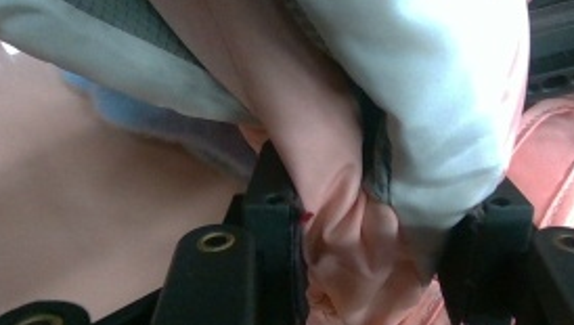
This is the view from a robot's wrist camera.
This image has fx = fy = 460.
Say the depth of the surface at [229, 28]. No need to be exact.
about 8 cm
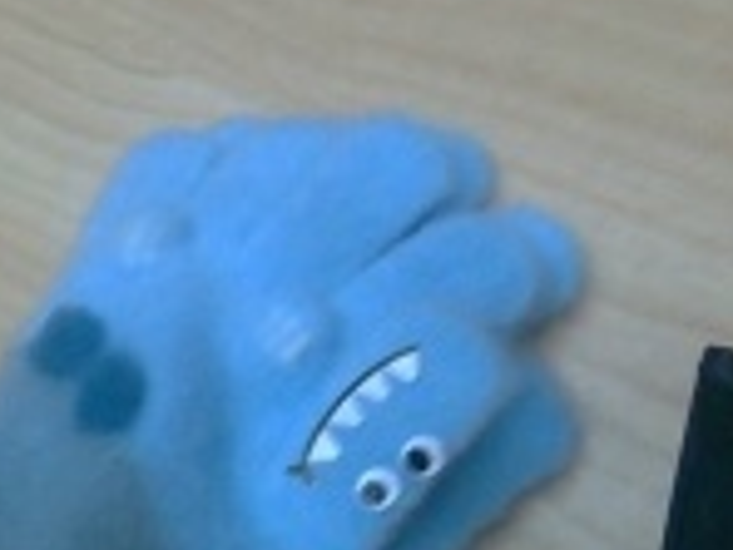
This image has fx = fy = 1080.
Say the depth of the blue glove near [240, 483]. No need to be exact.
about 16 cm
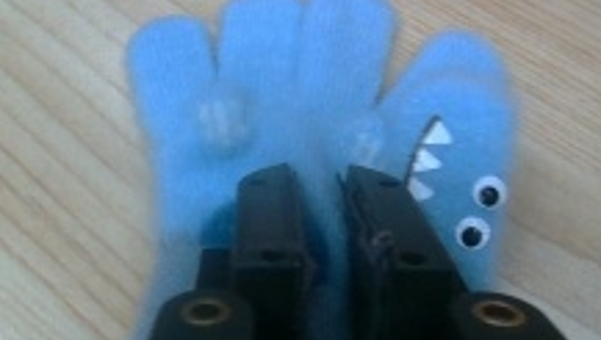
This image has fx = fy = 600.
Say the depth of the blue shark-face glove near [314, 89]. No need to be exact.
about 11 cm
